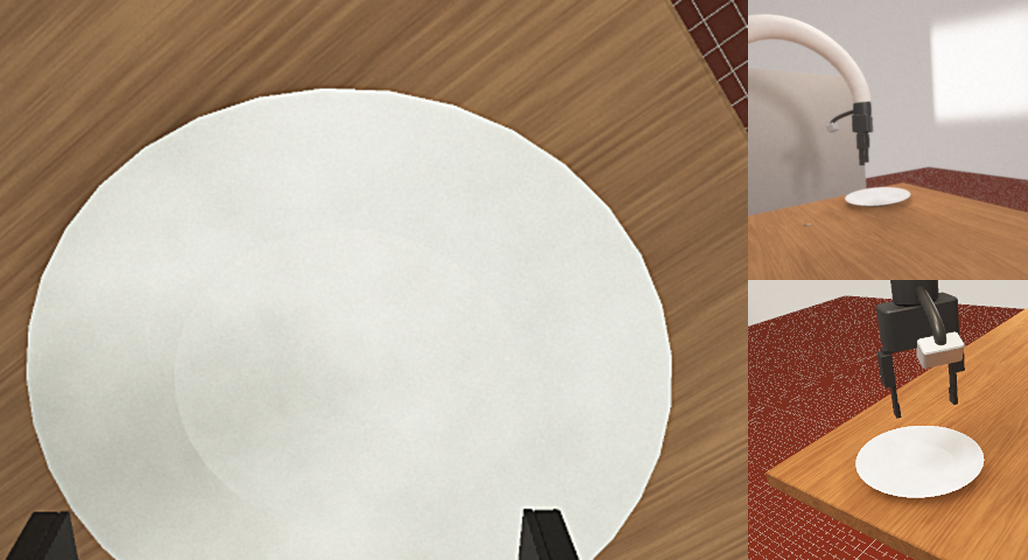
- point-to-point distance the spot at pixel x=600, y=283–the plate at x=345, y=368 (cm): 8.8
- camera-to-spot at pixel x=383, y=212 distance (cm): 23.6
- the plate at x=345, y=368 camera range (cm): 26.0
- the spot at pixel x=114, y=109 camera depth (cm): 23.2
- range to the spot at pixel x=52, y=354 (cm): 24.4
